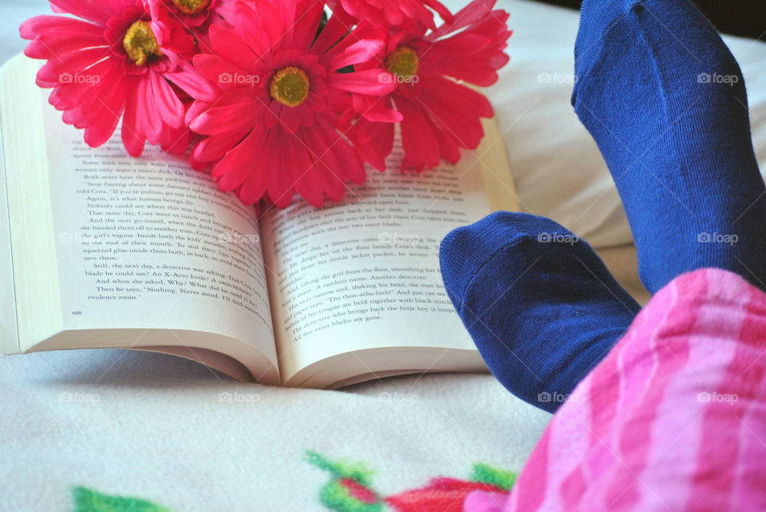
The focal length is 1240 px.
Tell me how wide the blue sock at (534, 303) is. Answer in centimetres. Just the number. 8.5
What distance separates the blue sock at (534, 303) from the camera? Answer in centimetres. Just the number. 70.4
